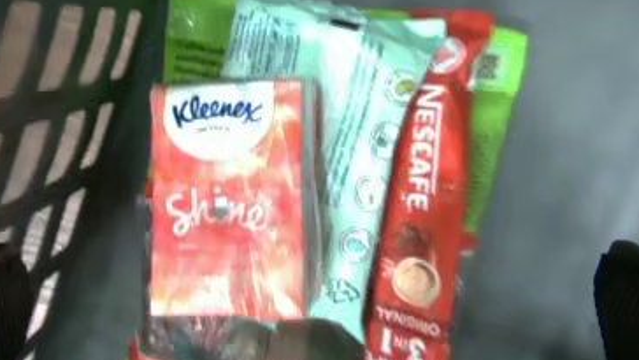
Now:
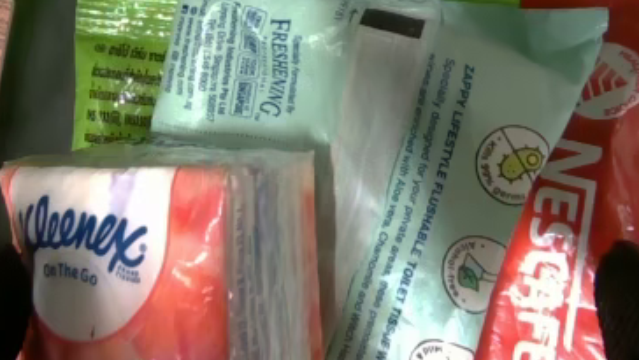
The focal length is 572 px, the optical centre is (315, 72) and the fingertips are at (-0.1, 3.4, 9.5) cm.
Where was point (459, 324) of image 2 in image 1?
[378, 166]
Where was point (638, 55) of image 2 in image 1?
[461, 43]
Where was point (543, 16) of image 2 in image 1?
[414, 23]
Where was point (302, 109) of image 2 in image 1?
[300, 68]
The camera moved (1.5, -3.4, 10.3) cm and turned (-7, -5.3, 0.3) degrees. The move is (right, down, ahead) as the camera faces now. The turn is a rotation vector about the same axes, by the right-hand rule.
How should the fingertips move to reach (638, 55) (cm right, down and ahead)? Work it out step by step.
Match in image 1: (461, 43)
Lens distortion: small
With the camera's turn undone = (461, 43) rotated by (7, 5.3, -0.3) degrees = (521, -31)
Shift in x = 521 − 638 = -117 px
Pixels from centre = 521 − 315 = 206 px
Depth = (focal length × move right − pixels from centre × move ahead) ÷ shift = (572 × 1.5 − 206 × 10.3) ÷ (-117) = (858 − 2121.8) ÷ (-117) = -1263.8 ÷ (-117) = 10.8 cm
Right of the camera = (x − centre x) × depth ÷ focal length = (638 − 315) × 10.8 ÷ 572 = 6.1 cm
Down from the camera = (y − centre y) × depth ÷ focal length = (55 − 72) × 10.8 ÷ 572 = -0.3 cm
Offset = (right, down, depth) − fingertips = (6.1, -0.3, 10.8) − (-0.1, 3.4, 9.5) = (6.2, -3.7, 1.3) cm
Between the fingers? no
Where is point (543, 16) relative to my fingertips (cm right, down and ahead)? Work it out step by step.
Match in image 1: (414, 23)
Lens distortion: too large to triangulate
Depth ≈ 11.1 cm
Right of the camera = (x − centre x) × depth ÷ focal length = (543 − 315) × 11.1 ÷ 572 = 4.4 cm
Down from the camera = (y − centre y) × depth ÷ focal length = (16 − 72) × 11.1 ÷ 572 = -1.1 cm
Offset = (right, down, depth) − fingertips = (4.4, -1.1, 11.1) − (-0.1, 3.4, 9.5) = (4.5, -4.5, 1.6) cm
Between the fingers? no
